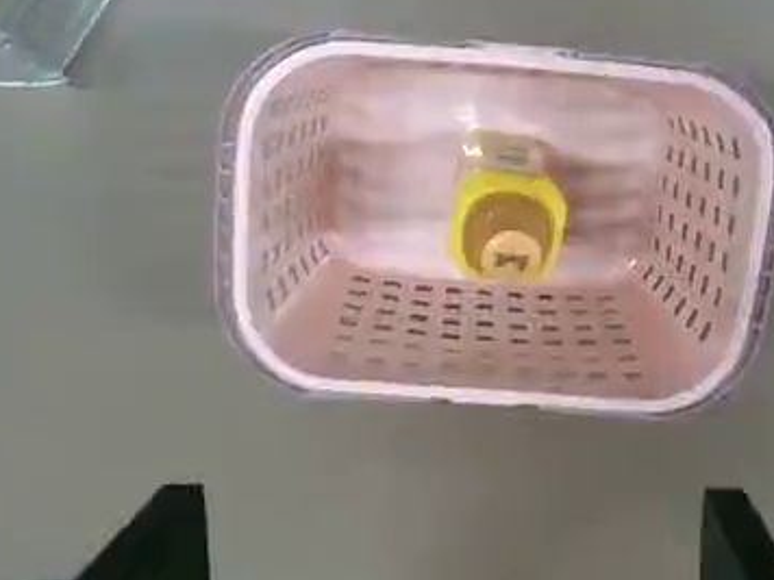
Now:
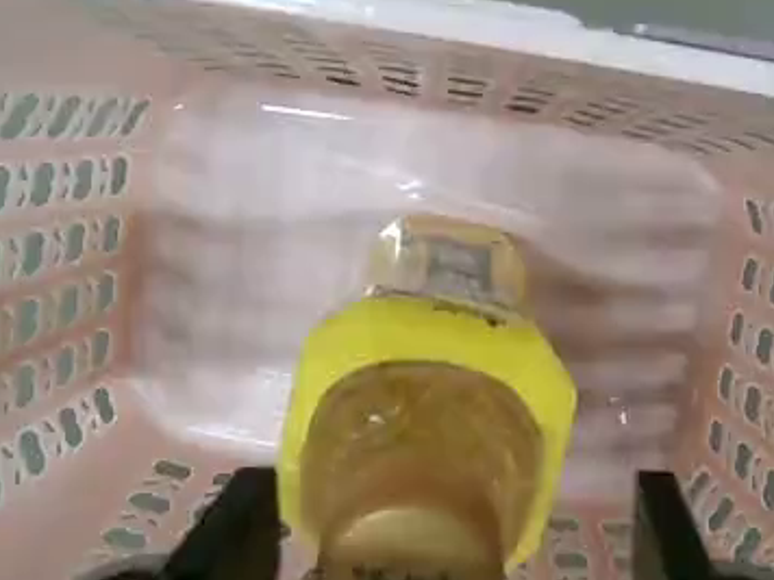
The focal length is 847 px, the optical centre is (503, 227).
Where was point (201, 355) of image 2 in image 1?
[370, 218]
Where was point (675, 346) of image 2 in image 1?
[633, 196]
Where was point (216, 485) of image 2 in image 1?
[386, 284]
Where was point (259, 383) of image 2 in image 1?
[401, 233]
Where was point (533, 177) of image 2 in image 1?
[547, 107]
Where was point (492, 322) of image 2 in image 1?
[530, 177]
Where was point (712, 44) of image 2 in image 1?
[612, 58]
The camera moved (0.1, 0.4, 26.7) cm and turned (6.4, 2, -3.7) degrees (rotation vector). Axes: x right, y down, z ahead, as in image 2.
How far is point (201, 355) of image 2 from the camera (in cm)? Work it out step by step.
Match in image 1: (370, 218)
Lens distortion: small
With the camera's turn undone = (370, 218) rotated by (-6.4, -2, 3.7) degrees = (337, 303)
Disparity in x = 337 − 201 = 136 px
Pixels from centre = 337 − 503 = -166 px
Depth = (focal length × move right − pixels from centre × move ahead) / disparity = (847 × 0.1 − (-166) × 26.7) / 136 = (84.7 − (-4432.2)) / 136 = 4516.9 / 136 = 33.2 cm
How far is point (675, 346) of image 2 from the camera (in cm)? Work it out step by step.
Match in image 1: (633, 196)
Lens distortion: small
With the camera's turn undone = (633, 196) rotated by (-6.4, -2, 3.7) degrees = (602, 298)
Disparity in x = 602 − 675 = -73 px
Pixels from centre = 602 − 503 = 99 px
Depth = (focal length × move right − pixels from centre × move ahead) / disparity = (847 × 0.1 − 99 × 26.7) / (-73) = (84.7 − 2643.3) / (-73) = -2558.6 / (-73) = 35.0 cm
